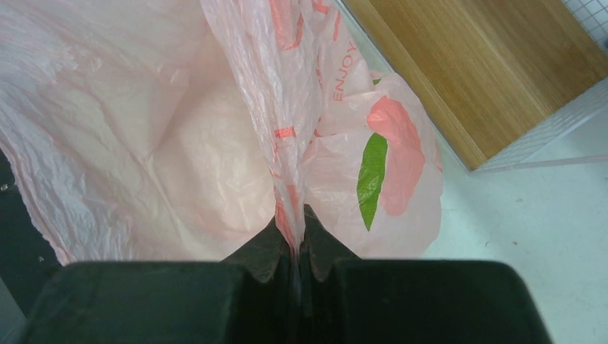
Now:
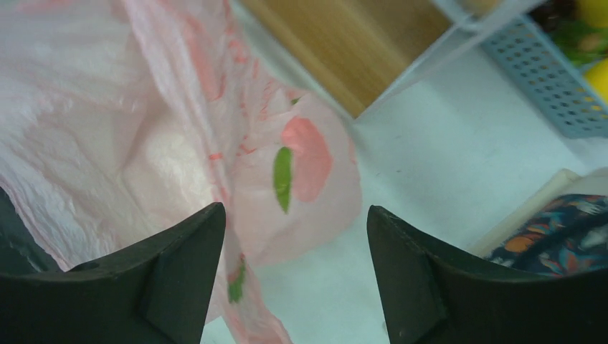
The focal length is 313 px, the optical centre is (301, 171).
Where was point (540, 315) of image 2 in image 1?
on the gripper
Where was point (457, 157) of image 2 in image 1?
[595, 239]
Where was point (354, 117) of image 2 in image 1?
[470, 168]
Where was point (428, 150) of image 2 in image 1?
[557, 224]
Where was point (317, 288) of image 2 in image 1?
out of view
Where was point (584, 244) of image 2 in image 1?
out of view
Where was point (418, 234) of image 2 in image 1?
on the gripper
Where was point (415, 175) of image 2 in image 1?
[536, 252]
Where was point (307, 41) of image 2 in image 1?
[428, 68]
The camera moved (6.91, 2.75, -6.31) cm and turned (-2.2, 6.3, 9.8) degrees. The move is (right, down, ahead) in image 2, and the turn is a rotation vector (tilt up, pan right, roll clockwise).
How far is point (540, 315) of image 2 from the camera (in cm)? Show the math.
In image 1: it moves with the camera, so can't triangulate
Depth by eye ~ 4.7 cm
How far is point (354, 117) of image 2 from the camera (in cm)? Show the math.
In image 1: (470, 168)
Lens distortion: small
Without the rotation = (470, 168) rotated by (2.2, -6.3, -9.8) degrees = (425, 132)
Shift in x = 425 - 354 = 71 px
Pixels from centre = 425 - 301 = 124 px
Depth = (focal length * move right - pixels from centre * move ahead) / shift = (313 * 6.91 - 124 * (-6.31)) / 71 = (2162.83 - (-782.44)) / 71 = 2945.27 / 71 = 41.5 cm
